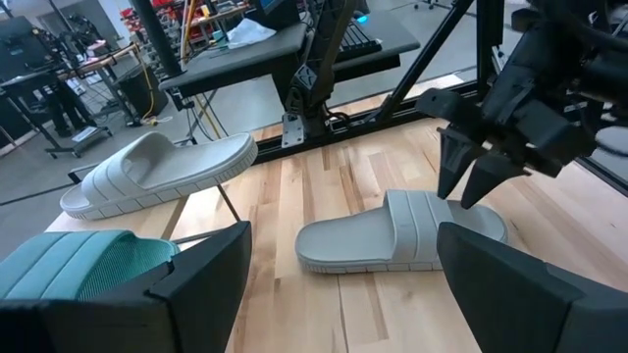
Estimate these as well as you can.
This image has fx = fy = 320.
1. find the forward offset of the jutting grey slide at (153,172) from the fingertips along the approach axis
Approximately 27.4 cm
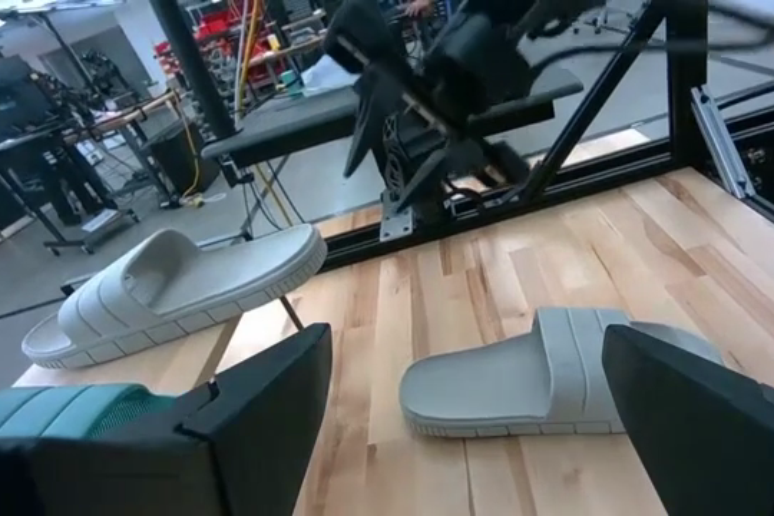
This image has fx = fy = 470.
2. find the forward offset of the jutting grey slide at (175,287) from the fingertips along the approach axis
Approximately 24.8 cm
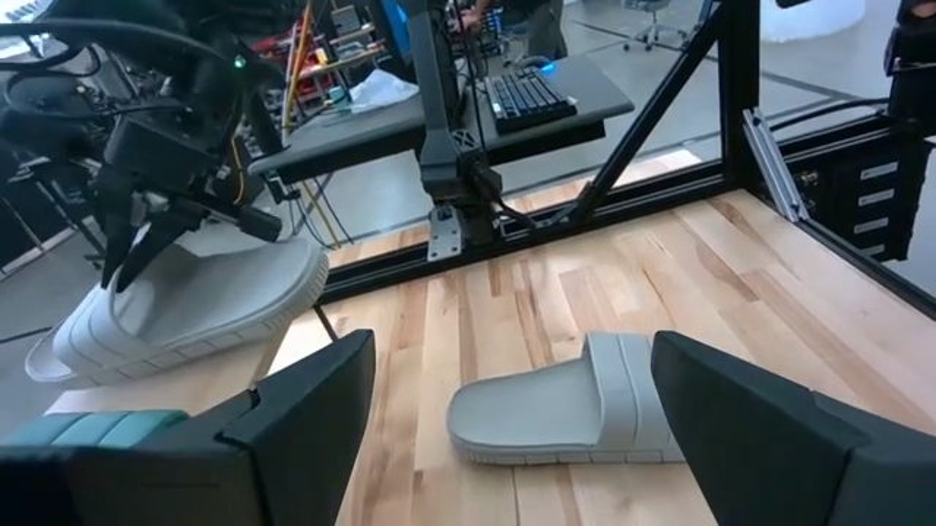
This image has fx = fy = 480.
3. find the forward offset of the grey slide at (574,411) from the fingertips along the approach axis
Approximately 22.4 cm
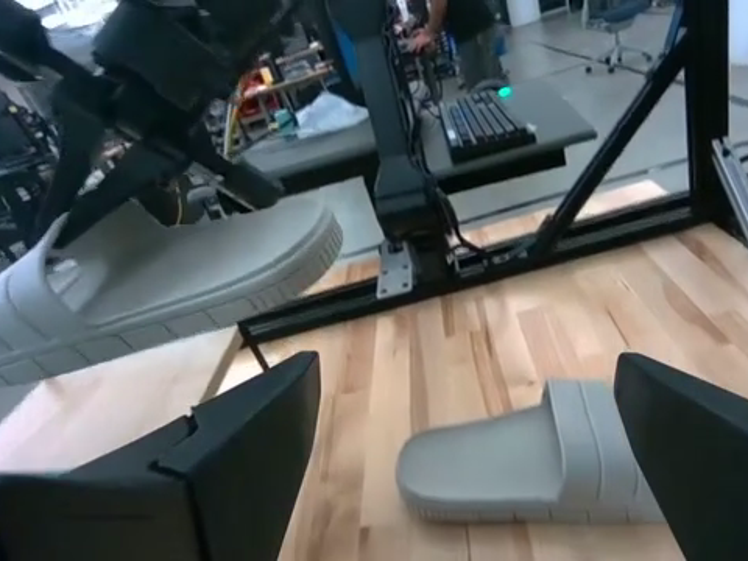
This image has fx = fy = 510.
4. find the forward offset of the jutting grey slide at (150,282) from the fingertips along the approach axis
Approximately 16.3 cm
